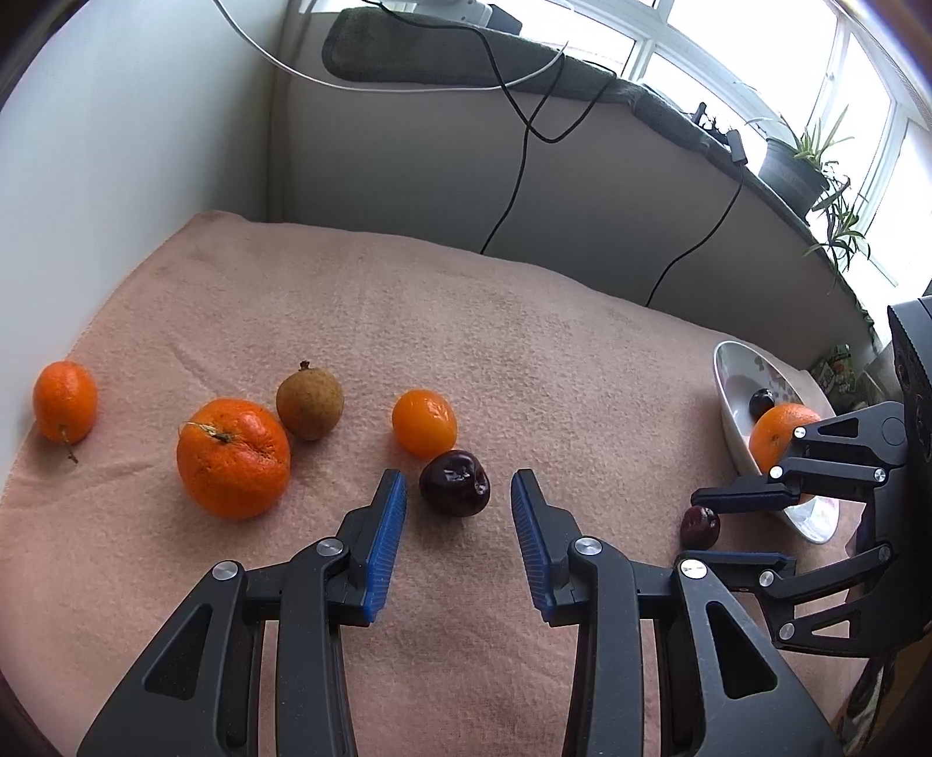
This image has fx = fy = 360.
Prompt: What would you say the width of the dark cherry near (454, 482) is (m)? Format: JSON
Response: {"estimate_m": 0.023}

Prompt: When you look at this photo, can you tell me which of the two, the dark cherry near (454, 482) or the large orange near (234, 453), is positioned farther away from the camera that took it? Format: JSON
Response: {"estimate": "dark cherry"}

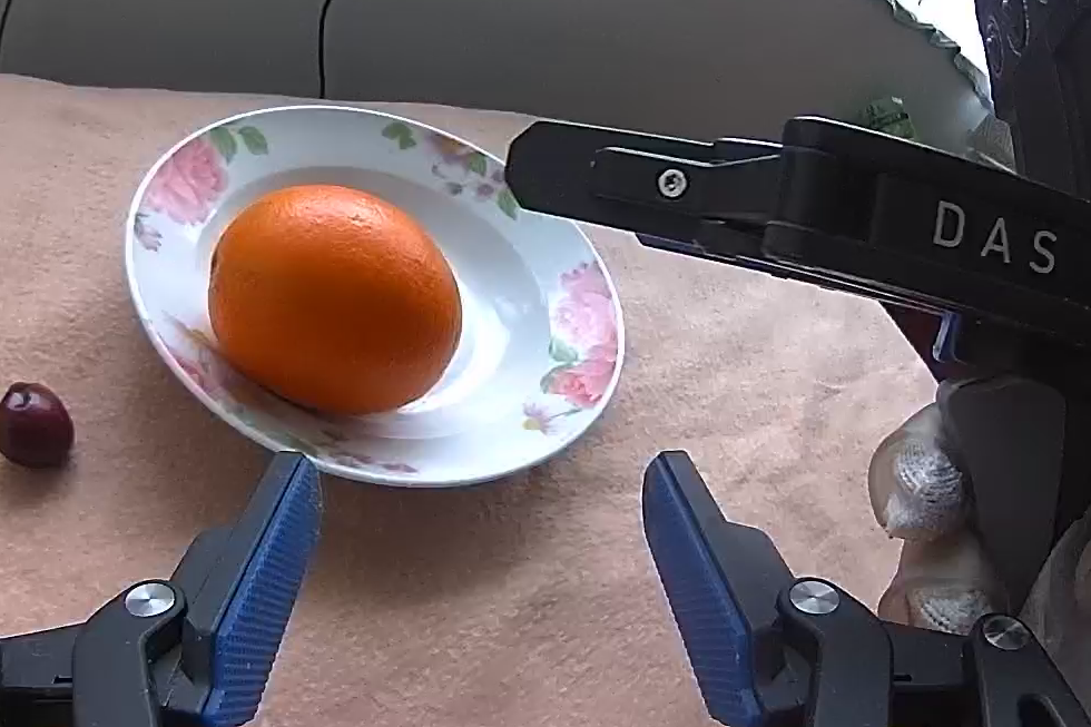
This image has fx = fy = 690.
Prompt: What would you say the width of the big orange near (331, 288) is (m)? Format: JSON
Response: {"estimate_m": 0.075}

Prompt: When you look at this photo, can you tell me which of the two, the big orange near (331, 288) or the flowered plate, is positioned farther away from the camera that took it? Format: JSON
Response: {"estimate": "flowered plate"}

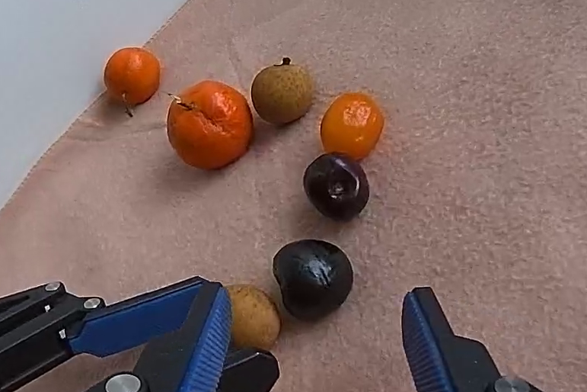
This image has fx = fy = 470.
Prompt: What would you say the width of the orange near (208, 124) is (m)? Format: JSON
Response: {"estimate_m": 0.040}

